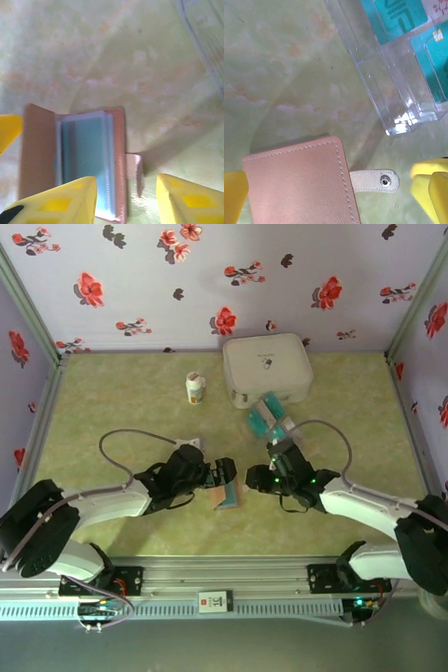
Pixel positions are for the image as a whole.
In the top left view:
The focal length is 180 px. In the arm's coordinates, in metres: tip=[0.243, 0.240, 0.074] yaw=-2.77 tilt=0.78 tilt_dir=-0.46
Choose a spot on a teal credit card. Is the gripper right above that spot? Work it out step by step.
Teal credit card: at (83, 150)
Going straight down, the gripper lands at: (168, 164)
Offset right in the picture: about -0.089 m
Offset up in the picture: about 0.009 m
Picture right, in the arm's axes = (cos(yaw), sin(yaw)) = (cos(-2.77), sin(-2.77)) = (-0.932, -0.363)
Picture up, in the arm's axes = (-sin(yaw), cos(yaw)) = (0.363, -0.932)
Move = offset right * picture right + offset up * picture up = -0.089 * (-0.932, -0.363) + 0.009 * (0.363, -0.932) = (0.086, 0.024) m
Goal = tip + move = (0.243, 0.240) + (0.086, 0.024) = (0.329, 0.264) m
Distance to move = sqrt(0.086^2 + 0.024^2) = 0.089 m
Lined up (within 0.02 m)? 0.089 >= 0.02, so no
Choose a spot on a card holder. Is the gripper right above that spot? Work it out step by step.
Card holder: at (35, 154)
Going straight down, the gripper lands at: (168, 164)
Offset right in the picture: about -0.124 m
Offset up in the picture: about 0.007 m
Picture right, in the arm's axes = (cos(yaw), sin(yaw)) = (cos(-2.77), sin(-2.77)) = (-0.932, -0.363)
Picture up, in the arm's axes = (-sin(yaw), cos(yaw)) = (0.363, -0.932)
Move = offset right * picture right + offset up * picture up = -0.124 * (-0.932, -0.363) + 0.007 * (0.363, -0.932) = (0.118, 0.038) m
Goal = tip + move = (0.243, 0.240) + (0.118, 0.038) = (0.361, 0.278) m
Distance to move = sqrt(0.118^2 + 0.038^2) = 0.124 m
Lined up (within 0.02 m)? 0.124 >= 0.02, so no
